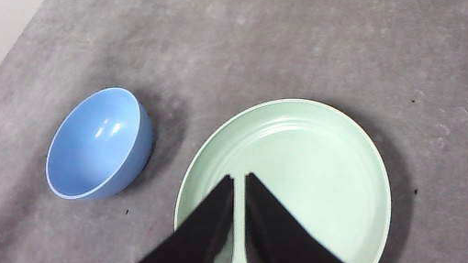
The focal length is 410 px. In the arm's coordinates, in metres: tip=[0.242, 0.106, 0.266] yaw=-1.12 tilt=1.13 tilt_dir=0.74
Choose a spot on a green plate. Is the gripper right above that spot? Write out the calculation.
Green plate: at (306, 149)
Going straight down, the gripper lands: below the image
Offset right in the image ≈ -0.057 m
Offset up in the image ≈ 0.146 m
Image right, in the arm's axes = (cos(yaw), sin(yaw)) = (cos(-1.12), sin(-1.12)) = (0.436, -0.900)
Image up, in the arm's axes = (-sin(yaw), cos(yaw)) = (0.900, 0.436)
Move = offset right × image right + offset up × image up = -0.057 × (0.436, -0.900) + 0.146 × (0.900, 0.436) = (0.107, 0.115) m
Goal = tip + move = (0.242, 0.106) + (0.107, 0.115) = (0.349, 0.221) m
Distance to move = √(0.107² + 0.115²) = 0.157 m
Lined up (within 0.02 m)? 0.157 ≥ 0.02, so no
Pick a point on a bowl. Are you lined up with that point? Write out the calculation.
Bowl: at (100, 147)
Going straight down, the gripper lands: below the image
Offset right in the image ≈ -0.319 m
Offset up in the image ≈ 0.215 m
Image right, in the arm's axes = (cos(yaw), sin(yaw)) = (cos(-1.12), sin(-1.12)) = (0.436, -0.900)
Image up, in the arm's axes = (-sin(yaw), cos(yaw)) = (0.900, 0.436)
Move = offset right × image right + offset up × image up = -0.319 × (0.436, -0.900) + 0.215 × (0.900, 0.436) = (0.054, 0.381) m
Goal = tip + move = (0.242, 0.106) + (0.054, 0.381) = (0.296, 0.487) m
Distance to move = √(0.054² + 0.381²) = 0.385 m
Lined up (within 0.02 m)? 0.385 ≥ 0.02, so no
